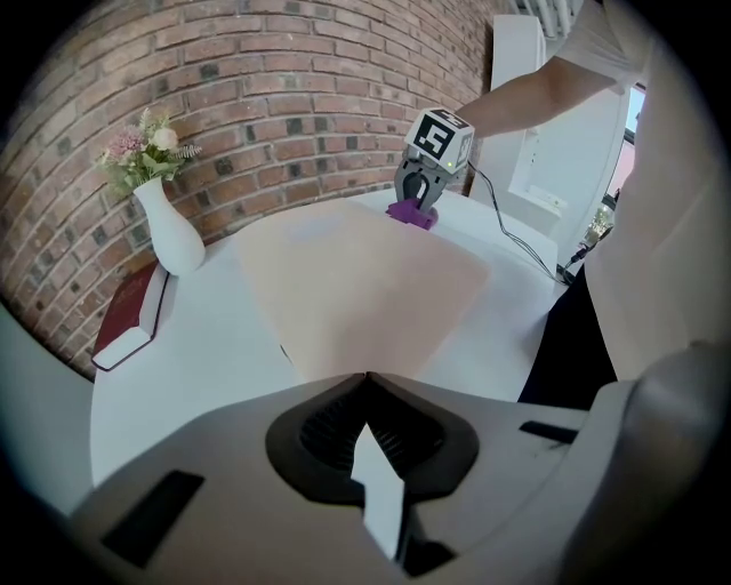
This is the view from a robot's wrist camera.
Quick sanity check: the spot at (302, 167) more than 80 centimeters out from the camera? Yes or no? no
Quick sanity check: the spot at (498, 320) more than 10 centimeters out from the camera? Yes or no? yes
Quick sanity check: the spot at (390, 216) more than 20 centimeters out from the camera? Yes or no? yes
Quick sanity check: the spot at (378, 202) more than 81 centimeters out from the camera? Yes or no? no
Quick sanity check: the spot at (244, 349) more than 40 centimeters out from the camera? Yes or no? no
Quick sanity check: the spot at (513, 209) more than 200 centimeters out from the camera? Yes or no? no
